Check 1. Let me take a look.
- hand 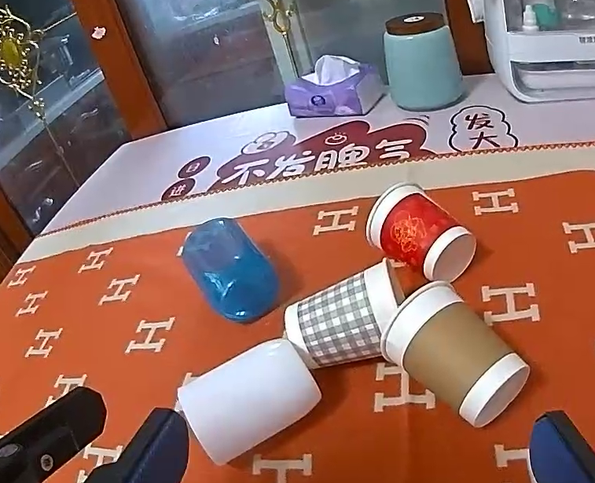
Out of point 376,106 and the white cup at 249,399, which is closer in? the white cup at 249,399
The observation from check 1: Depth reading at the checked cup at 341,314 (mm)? approx. 342 mm
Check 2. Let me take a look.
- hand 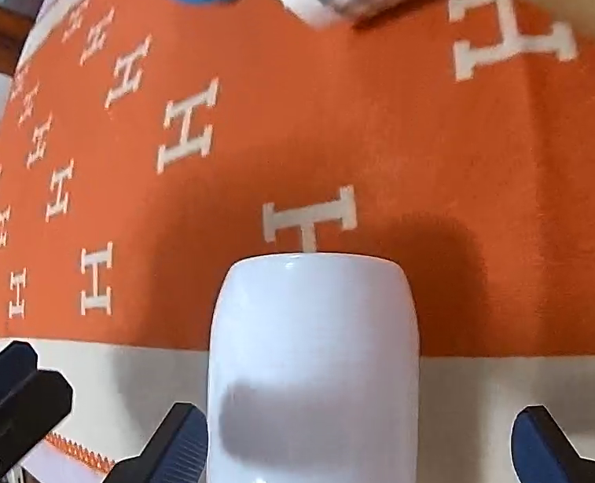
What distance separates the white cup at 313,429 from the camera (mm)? approx. 112 mm
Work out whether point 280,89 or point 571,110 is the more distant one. point 280,89
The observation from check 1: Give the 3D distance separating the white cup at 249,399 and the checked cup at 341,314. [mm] approx. 89 mm
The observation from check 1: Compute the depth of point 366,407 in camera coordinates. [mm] approx. 340 mm
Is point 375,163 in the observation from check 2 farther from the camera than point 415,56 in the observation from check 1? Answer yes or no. no
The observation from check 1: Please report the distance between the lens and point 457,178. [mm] approx. 537 mm
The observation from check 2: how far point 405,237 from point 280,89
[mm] approx. 100 mm
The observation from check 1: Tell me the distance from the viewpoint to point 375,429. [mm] approx. 323 mm
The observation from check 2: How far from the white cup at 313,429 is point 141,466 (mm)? approx. 44 mm
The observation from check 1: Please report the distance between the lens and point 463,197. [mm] approx. 504 mm
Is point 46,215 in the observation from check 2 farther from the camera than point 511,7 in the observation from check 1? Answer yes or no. no
